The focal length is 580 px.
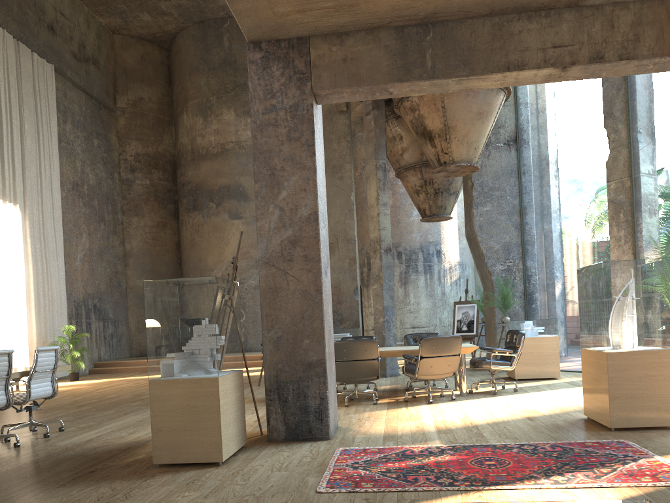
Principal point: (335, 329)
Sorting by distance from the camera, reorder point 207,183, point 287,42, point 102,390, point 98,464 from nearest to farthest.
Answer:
point 98,464
point 287,42
point 102,390
point 207,183

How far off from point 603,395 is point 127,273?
17.8 m

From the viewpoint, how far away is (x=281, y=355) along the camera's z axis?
554 centimetres

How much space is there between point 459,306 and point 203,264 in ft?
30.4

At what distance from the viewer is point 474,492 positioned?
3620 millimetres

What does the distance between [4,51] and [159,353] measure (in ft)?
106

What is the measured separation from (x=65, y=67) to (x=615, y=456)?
59.8 ft

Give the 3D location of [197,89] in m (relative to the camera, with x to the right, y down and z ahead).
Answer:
(-4.69, -8.16, 19.57)

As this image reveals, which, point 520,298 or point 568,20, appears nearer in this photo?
point 568,20

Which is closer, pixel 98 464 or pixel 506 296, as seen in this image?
pixel 98 464

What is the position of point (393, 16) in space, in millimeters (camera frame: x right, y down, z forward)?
(528, -2824, 5188)

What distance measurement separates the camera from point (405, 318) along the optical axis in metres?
18.7

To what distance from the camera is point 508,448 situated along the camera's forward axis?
4.71 m

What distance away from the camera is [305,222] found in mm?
5497

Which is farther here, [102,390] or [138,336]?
[138,336]

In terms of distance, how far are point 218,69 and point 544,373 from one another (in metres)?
15.4

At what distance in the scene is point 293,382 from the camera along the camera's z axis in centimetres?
553

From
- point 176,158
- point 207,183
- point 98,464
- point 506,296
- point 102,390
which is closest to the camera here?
point 98,464

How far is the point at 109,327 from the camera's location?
18.6 m

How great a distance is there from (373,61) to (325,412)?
3342mm

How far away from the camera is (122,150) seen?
20.0m

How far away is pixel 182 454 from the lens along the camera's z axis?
15.4 feet

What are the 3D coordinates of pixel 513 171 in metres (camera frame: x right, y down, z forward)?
(3.58, -3.16, 11.54)
